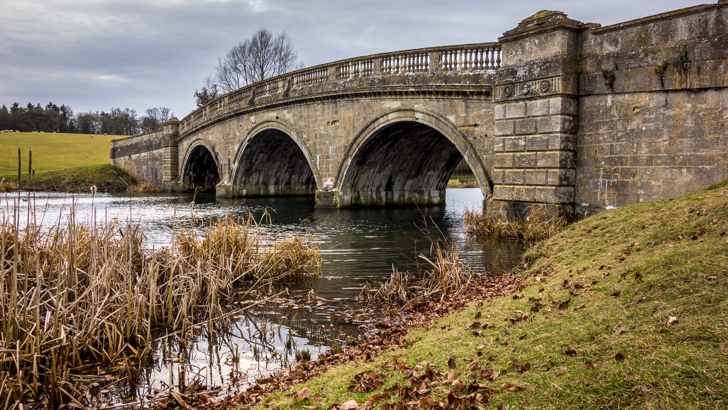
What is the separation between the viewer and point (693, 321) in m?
2.74

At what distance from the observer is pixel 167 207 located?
18.4 metres

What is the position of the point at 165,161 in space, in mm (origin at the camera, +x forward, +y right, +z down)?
(30719, -12190, -2659)

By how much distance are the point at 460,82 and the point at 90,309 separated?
1023 cm

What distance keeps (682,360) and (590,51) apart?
8130 mm

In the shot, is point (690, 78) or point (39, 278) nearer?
point (39, 278)

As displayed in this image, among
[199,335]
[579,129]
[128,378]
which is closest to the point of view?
[128,378]

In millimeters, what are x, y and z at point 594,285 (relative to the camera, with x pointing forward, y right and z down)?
(4105, 1895, 666)

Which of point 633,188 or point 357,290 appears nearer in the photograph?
point 357,290

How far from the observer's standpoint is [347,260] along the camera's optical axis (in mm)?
8188

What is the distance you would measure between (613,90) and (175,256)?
7.79 meters

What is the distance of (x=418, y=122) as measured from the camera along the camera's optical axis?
14.2 m

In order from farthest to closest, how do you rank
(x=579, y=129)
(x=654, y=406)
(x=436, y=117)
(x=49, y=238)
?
(x=436, y=117)
(x=579, y=129)
(x=49, y=238)
(x=654, y=406)

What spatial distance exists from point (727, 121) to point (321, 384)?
25.5 ft

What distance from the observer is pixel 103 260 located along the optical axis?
466 cm

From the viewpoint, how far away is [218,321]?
486cm

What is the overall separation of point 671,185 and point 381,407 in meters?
7.71

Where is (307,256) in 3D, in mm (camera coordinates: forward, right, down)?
(6996, -787, 727)

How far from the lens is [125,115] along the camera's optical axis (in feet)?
258

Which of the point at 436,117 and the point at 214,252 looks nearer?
the point at 214,252

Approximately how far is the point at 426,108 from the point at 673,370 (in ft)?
38.4

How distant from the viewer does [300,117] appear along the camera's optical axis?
18750 mm

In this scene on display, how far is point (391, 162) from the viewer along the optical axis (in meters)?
17.9
